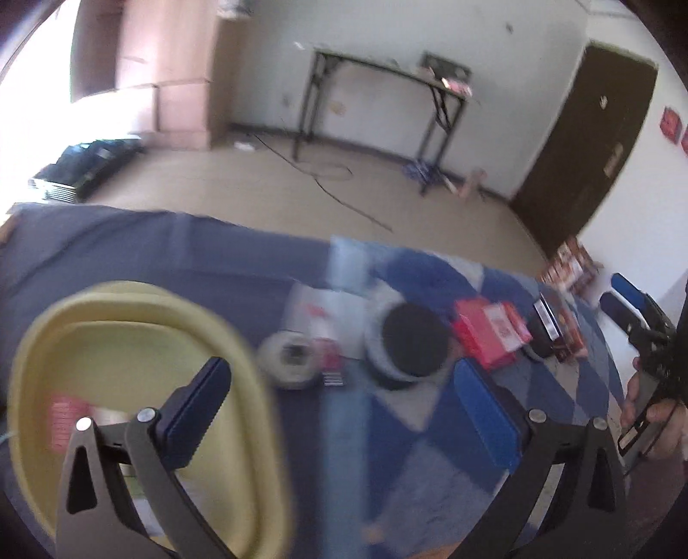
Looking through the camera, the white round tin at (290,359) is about 19.2 centimeters away.
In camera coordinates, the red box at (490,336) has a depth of 22.4 centimeters.
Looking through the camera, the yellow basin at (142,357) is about 16.7 centimeters away.
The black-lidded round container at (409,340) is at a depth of 20.0 centimeters.
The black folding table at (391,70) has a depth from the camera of 114.4 centimeters.
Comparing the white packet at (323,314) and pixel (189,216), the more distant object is pixel (189,216).
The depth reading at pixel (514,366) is 26.3 centimeters.
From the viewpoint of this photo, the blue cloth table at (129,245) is 23.8 centimeters away.
